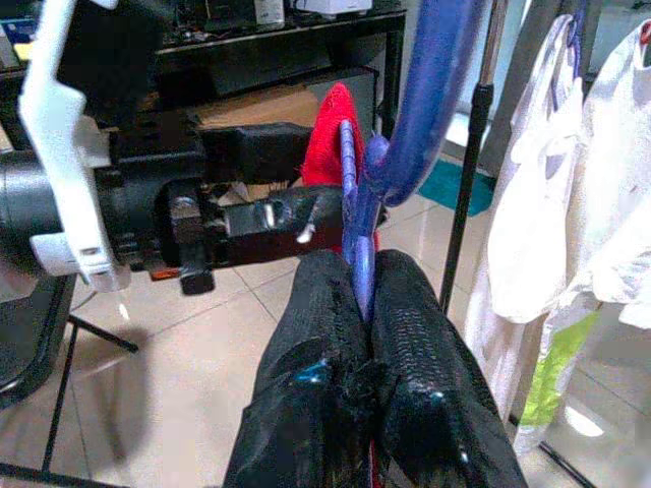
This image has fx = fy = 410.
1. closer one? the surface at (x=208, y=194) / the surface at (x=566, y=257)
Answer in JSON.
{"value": "surface at (x=208, y=194)"}
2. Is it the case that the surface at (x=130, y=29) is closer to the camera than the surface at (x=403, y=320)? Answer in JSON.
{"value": false}
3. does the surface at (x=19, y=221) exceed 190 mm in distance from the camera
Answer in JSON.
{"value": false}
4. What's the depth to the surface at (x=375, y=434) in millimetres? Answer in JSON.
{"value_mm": 63}
